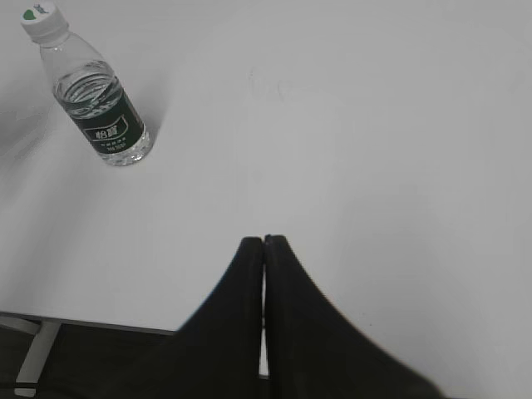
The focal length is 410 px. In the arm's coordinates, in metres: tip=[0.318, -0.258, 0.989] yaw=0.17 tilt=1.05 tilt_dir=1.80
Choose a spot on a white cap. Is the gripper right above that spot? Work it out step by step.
White cap: pixel (43, 21)
Where the gripper would land: (291, 394)
Offset right in the image: about -0.166 m
Offset up in the image: about 0.233 m
Image right, in the arm's axes = (cos(yaw), sin(yaw)) = (cos(0.17), sin(0.17)) = (0.986, 0.169)
Image up, in the arm's axes = (-sin(yaw), cos(yaw)) = (-0.169, 0.986)
Move = offset right * image right + offset up * image up = -0.166 * (0.986, 0.169) + 0.233 * (-0.169, 0.986) = (-0.203, 0.202) m
Target = tip + move = (0.318, -0.258) + (-0.203, 0.202) = (0.115, -0.056) m
Length of the move = sqrt((-0.203)^2 + 0.202^2) = 0.286 m
Lined up (within 0.02 m)? 0.286 >= 0.02, so no
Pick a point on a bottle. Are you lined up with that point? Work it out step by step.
Bottle: pixel (87, 89)
Where the gripper would land: (291, 394)
Offset right in the image: about -0.158 m
Offset up in the image: about 0.226 m
Image right, in the arm's axes = (cos(yaw), sin(yaw)) = (cos(0.17), sin(0.17)) = (0.986, 0.169)
Image up, in the arm's axes = (-sin(yaw), cos(yaw)) = (-0.169, 0.986)
Move = offset right * image right + offset up * image up = -0.158 * (0.986, 0.169) + 0.226 * (-0.169, 0.986) = (-0.194, 0.196) m
Target = tip + move = (0.318, -0.258) + (-0.194, 0.196) = (0.124, -0.062) m
Length of the move = sqrt((-0.194)^2 + 0.196^2) = 0.276 m
Lined up (within 0.02 m)? 0.276 >= 0.02, so no
